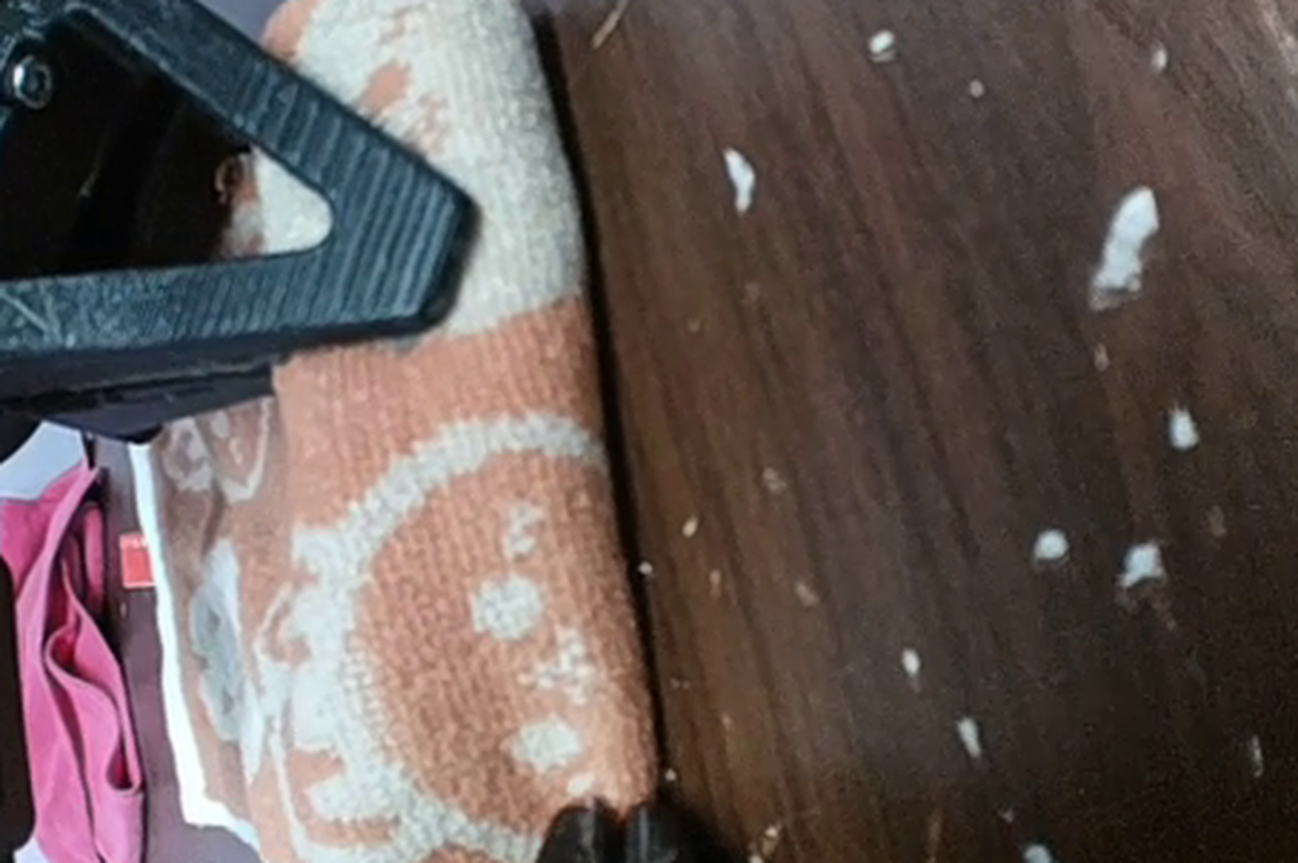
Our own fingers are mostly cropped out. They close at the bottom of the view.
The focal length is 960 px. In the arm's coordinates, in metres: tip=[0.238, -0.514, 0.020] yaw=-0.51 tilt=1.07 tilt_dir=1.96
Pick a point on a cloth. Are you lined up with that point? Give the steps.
Cloth: at (101, 758)
Spot straight below the gripper: (616, 850)
Offset right in the image ≈ -0.398 m
Offset up in the image ≈ -0.097 m (measured parallel to the ground, though from here the point appears above the landing spot)
Image right, in the arm's axes = (cos(yaw), sin(yaw)) = (cos(-0.51), sin(-0.51)) = (0.873, -0.488)
Image up, in the arm's axes = (-sin(yaw), cos(yaw)) = (0.488, 0.873)
Move = offset right × image right + offset up × image up = -0.398 × (0.873, -0.488) + (-0.097) × (0.488, 0.873) = (-0.395, 0.110) m
New position = tip + move = (0.238, -0.514) + (-0.395, 0.110) = (-0.157, -0.404) m
Distance to move = √((-0.395)² + 0.110²) = 0.410 m
Lined up (within 0.02 m)? 0.410 ≥ 0.02, so no
